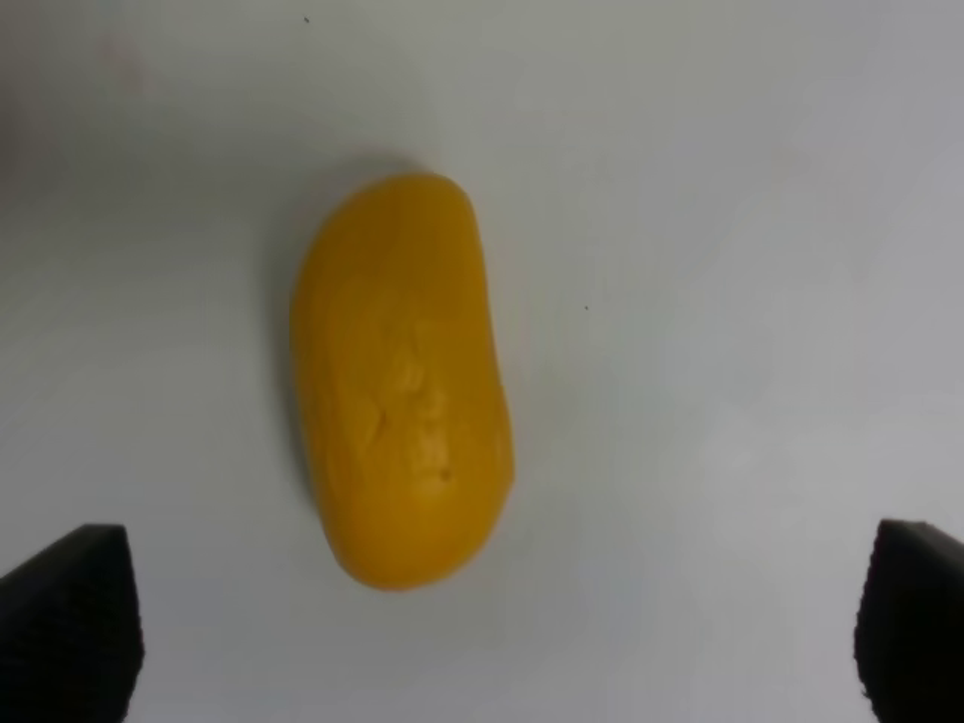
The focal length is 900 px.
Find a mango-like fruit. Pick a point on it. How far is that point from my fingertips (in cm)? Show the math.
Where the fingertips would meet: at (513, 600), depth ~ 12.0 cm
Mango-like fruit: at (399, 395), depth ~ 23.3 cm
Forward = object depth - fingertip depth = 23.3 - 12.0 = 11.3 cm
Right of the fingertips ~ -2.5 cm
Down from the fingertips ~ -2.3 cm
Straight-line distance = sqrt(forward**2 + right**2 + down**2) = sqrt(11.3**2 + (-2.5)**2 + (-2.3)**2) = 11.8 cm
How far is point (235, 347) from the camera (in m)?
0.28
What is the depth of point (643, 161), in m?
0.28
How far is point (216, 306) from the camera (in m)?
0.28
